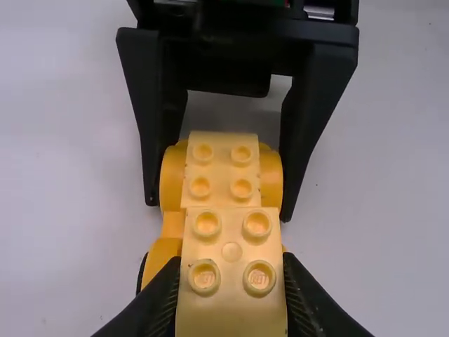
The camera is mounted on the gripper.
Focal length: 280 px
I need to point straight at the yellow four-stud block at (231, 246). How much left/right, how much up/down? Measure in millimeters. Use signs: + is right and up.

[+0, +13]

Can you tell how far the yellow four-stud block at (231, 246) is from the camera? Measure in millimeters.

86

